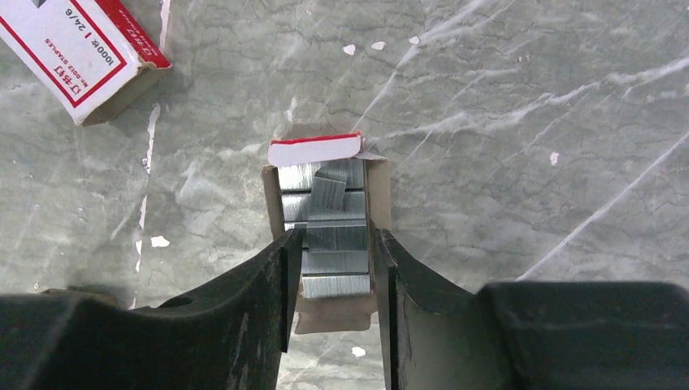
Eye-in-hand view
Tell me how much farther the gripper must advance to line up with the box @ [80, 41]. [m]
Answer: The box @ [80, 41] is 0.03m ahead.
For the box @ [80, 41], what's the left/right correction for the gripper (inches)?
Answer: For the box @ [80, 41]: 3in to the left.
